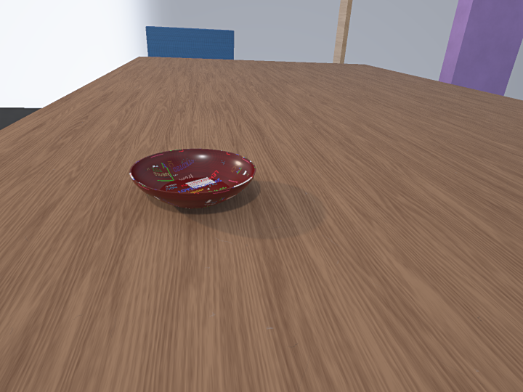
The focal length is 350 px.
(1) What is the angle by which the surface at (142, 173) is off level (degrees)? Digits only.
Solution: 50
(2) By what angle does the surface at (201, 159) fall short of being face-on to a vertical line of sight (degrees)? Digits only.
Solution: 50
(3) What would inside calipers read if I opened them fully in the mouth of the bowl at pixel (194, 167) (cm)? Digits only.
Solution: 10.0
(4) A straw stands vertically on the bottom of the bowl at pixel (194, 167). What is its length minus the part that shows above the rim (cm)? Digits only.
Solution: 2.1
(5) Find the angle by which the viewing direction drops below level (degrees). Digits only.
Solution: 25
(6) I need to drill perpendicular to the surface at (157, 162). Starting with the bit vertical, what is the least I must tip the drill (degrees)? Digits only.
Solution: 55
